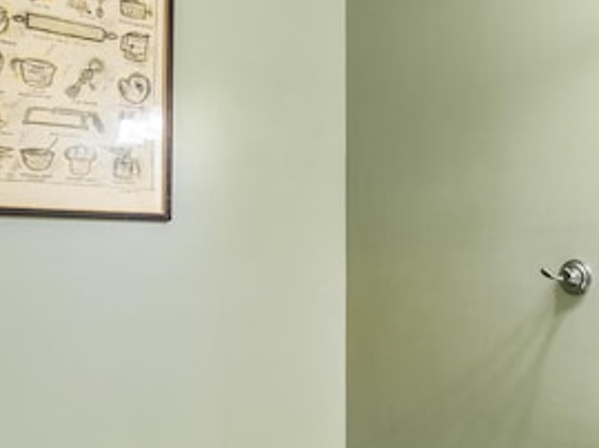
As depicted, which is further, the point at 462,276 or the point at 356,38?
the point at 356,38

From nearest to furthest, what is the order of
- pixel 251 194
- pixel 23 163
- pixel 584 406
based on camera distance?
1. pixel 584 406
2. pixel 23 163
3. pixel 251 194

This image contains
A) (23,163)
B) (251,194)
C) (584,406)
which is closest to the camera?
(584,406)

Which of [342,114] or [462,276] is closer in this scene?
[462,276]

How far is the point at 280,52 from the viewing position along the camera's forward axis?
1.77 meters

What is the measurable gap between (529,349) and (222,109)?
0.94m

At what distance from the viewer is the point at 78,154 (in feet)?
4.84

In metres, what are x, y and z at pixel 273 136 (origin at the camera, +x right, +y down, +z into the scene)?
(-0.06, -0.23, 1.75)

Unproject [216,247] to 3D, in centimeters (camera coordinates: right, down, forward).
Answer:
(-20, 6, 165)

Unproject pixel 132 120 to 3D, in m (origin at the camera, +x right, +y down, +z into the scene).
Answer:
(-0.38, -0.23, 1.54)

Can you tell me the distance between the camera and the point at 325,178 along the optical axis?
1.83 metres

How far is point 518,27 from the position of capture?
138cm

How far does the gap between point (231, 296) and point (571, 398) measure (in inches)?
33.3

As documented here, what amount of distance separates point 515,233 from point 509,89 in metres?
0.31

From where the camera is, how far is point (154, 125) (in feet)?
5.13

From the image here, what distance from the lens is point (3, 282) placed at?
1.39 m

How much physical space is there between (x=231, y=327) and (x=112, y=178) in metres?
0.47

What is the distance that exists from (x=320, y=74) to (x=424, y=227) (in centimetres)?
55

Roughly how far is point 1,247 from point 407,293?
930 millimetres

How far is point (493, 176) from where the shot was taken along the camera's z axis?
4.66 feet

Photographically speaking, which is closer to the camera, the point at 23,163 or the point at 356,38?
the point at 23,163

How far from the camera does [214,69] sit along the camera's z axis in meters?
1.67

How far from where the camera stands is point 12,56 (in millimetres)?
1412
